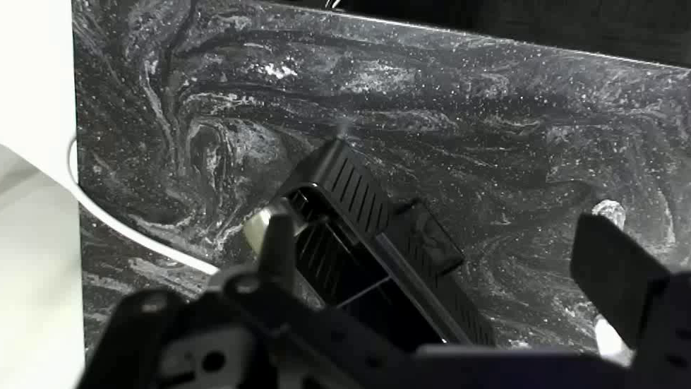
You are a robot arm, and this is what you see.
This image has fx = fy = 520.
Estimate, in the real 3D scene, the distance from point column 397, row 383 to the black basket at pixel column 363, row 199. 0.343 m.
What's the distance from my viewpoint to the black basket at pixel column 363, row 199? 0.422 m.
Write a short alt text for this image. Black slotted container on dark marbled surface
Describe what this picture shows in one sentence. A black slotted plastic basket or container rests on a dark, swirled, marble-like surface, with a white cable to the left and dark gripper parts in the foreground.
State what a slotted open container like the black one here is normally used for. Holding or storing small items
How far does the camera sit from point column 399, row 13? 1.394 m.
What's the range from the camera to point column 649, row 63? 0.415 m.
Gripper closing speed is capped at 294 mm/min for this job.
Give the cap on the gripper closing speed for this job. 294 mm/min
